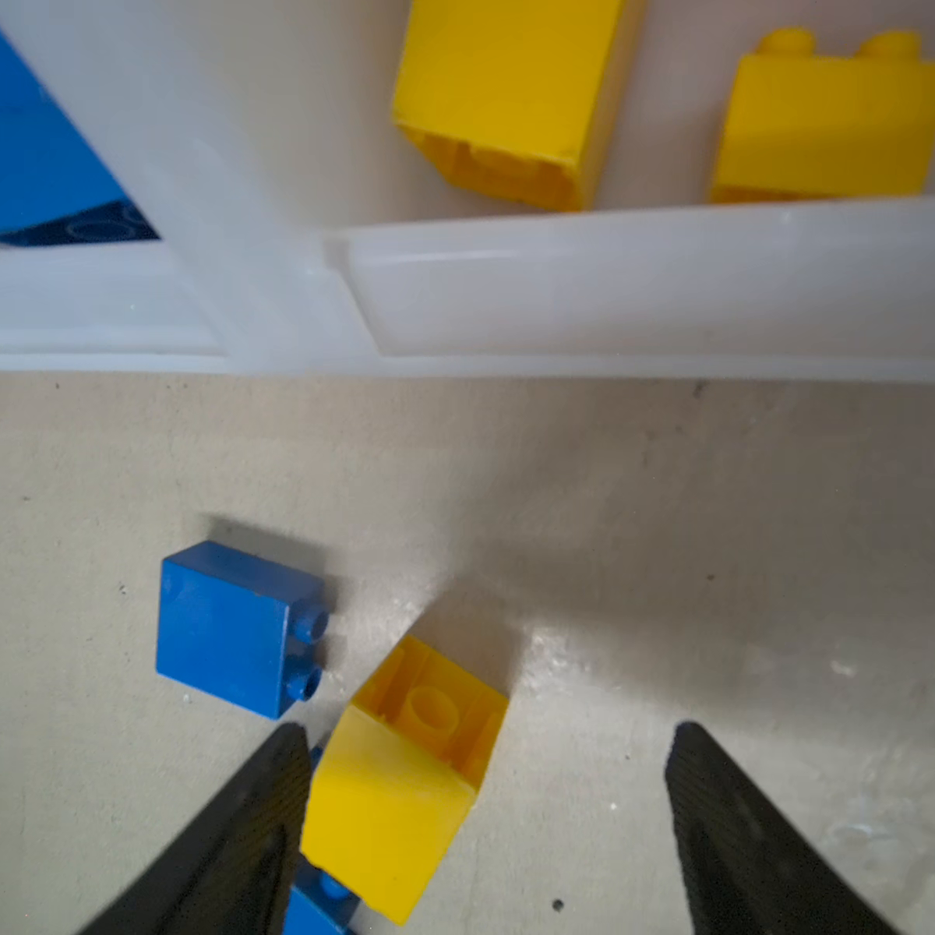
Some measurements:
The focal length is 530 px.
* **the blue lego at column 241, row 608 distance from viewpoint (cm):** 13.5
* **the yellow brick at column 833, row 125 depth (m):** 0.084
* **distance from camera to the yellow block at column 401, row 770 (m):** 0.112
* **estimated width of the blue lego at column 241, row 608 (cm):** 4.3
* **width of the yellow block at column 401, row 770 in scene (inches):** 1.3
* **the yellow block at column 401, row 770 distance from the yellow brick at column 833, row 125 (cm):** 13.7
